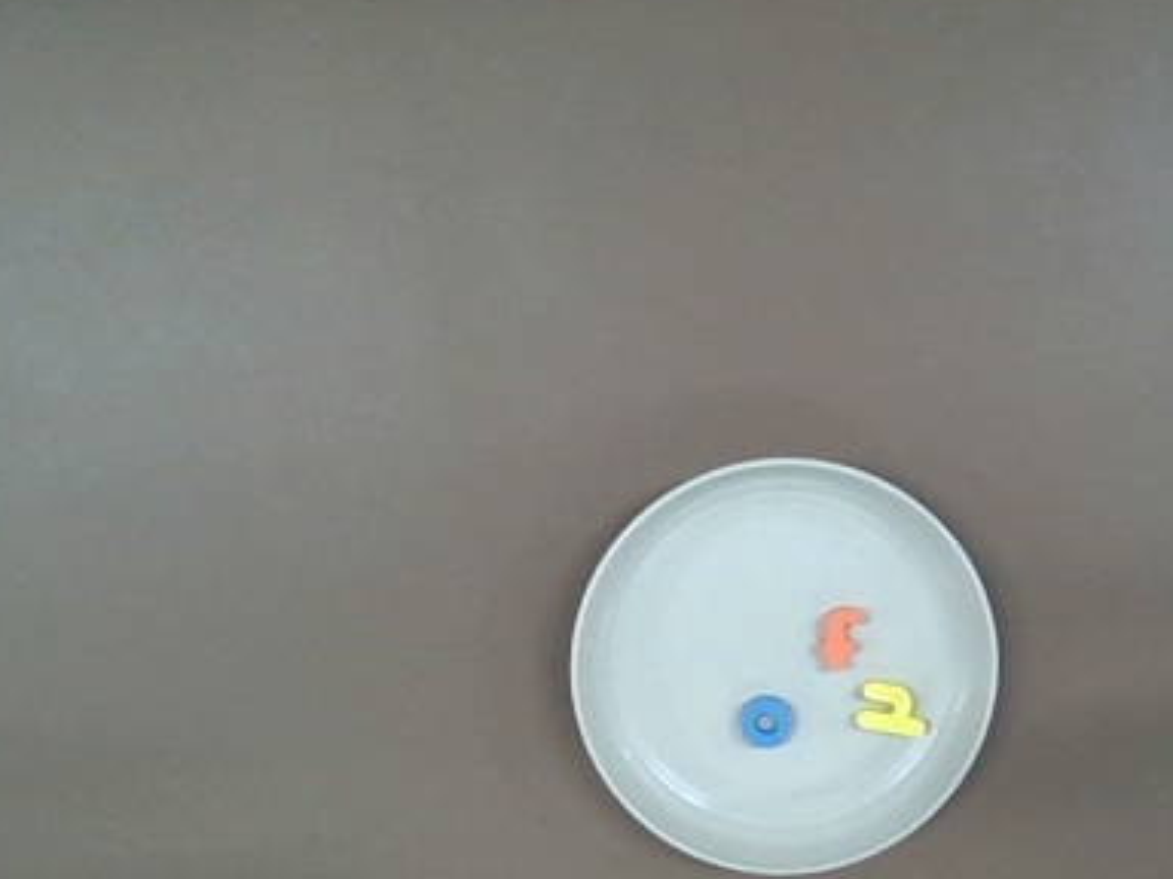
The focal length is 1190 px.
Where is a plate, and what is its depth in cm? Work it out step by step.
Position in the image: (786, 648)
Edges: (636, 815), (934, 517)
Apparent size = sqrt((934 - 636)**2 + (815 - 517)**2) = 421 px
True size ~ 19.8 cm
Distance from the camera = focal length * true size / apparent size = 1190 * 19.8 / 421 = 56.0 cm
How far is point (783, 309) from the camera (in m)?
0.547
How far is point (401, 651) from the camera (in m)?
0.566
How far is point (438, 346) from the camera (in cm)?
54.6
